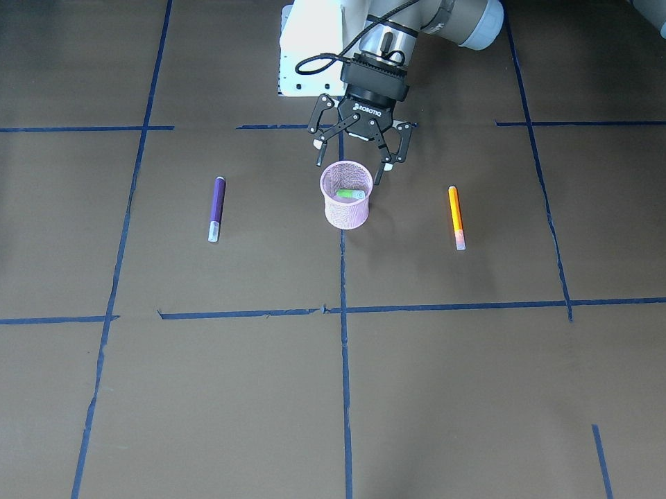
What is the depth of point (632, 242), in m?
0.918
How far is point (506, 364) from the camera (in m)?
0.810
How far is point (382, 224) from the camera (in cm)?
90.6
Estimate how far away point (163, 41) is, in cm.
106.8
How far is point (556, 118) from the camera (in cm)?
102.9
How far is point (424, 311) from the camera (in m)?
0.841
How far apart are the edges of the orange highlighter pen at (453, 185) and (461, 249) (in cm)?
13.3
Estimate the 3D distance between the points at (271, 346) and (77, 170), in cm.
52.9
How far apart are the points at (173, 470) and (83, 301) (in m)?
0.329
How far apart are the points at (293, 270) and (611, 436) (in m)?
0.595
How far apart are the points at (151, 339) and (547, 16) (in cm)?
112.6
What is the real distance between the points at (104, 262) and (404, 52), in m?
0.629
